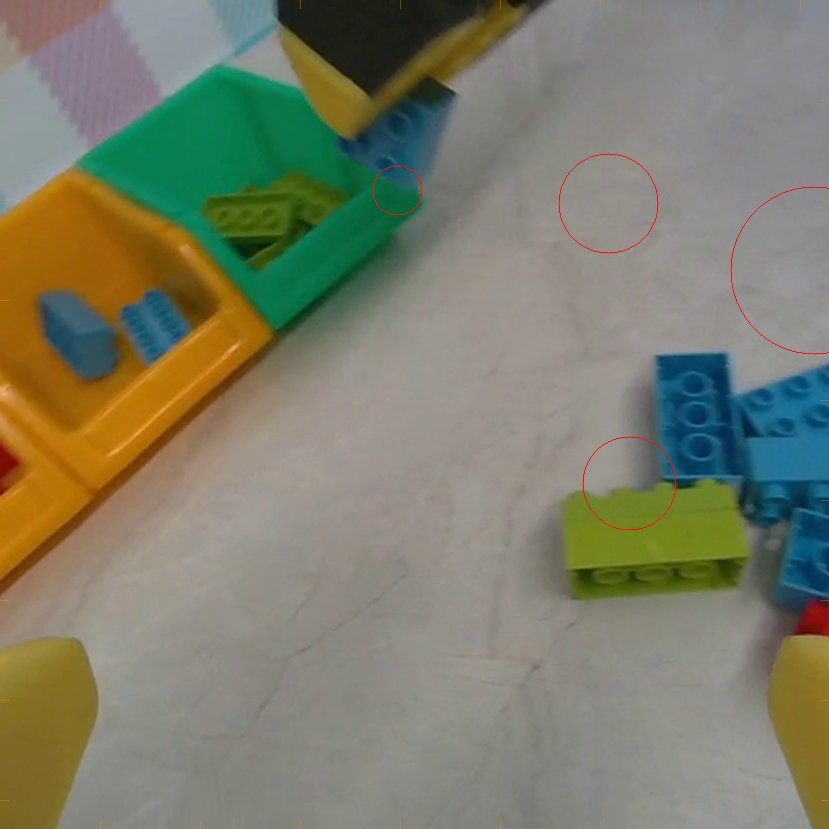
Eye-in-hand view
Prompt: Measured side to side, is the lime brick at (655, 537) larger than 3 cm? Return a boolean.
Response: True

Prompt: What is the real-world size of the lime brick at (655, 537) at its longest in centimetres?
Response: 6.4 cm.

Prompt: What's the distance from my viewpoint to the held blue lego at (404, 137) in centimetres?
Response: 23.1 cm.

